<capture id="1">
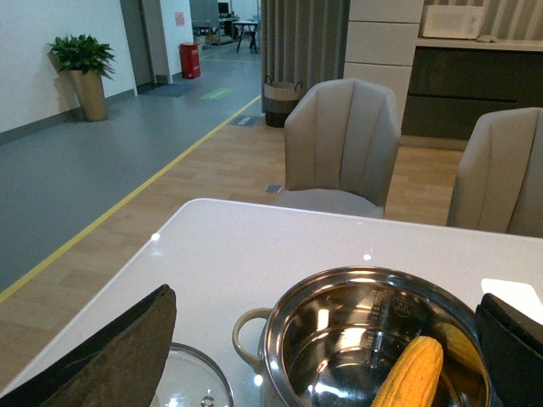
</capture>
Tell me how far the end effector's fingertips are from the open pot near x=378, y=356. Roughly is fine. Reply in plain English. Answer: About 39 cm from the open pot near x=378, y=356.
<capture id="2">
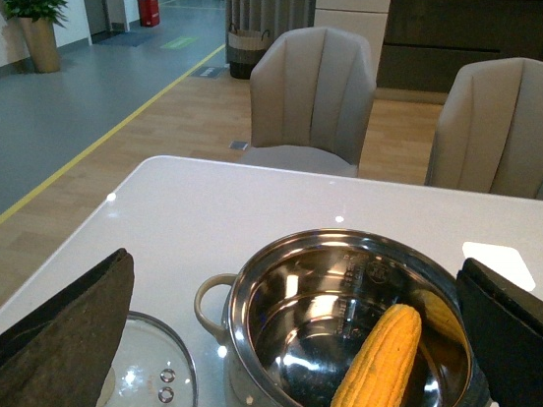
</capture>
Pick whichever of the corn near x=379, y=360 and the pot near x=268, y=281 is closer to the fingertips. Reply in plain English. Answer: That would be the corn.
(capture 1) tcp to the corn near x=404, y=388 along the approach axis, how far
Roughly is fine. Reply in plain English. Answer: About 14 cm, forward only.
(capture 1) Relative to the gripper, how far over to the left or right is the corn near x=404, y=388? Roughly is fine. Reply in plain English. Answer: It's 10 cm to the right.
